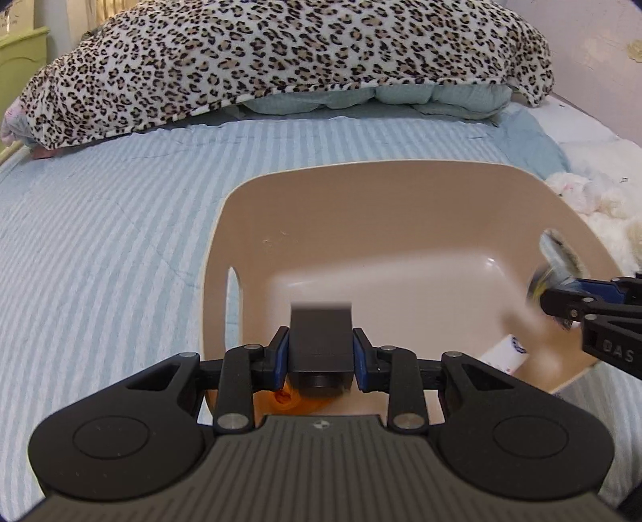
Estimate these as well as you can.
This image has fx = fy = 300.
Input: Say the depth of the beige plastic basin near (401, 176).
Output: 245 mm
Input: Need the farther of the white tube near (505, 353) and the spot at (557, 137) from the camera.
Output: The spot at (557, 137)
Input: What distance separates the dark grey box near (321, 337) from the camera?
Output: 133 mm
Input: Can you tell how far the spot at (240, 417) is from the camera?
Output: 61 mm
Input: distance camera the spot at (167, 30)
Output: 430 mm
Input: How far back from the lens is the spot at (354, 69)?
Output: 518 mm
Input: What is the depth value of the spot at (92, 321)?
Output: 240 mm
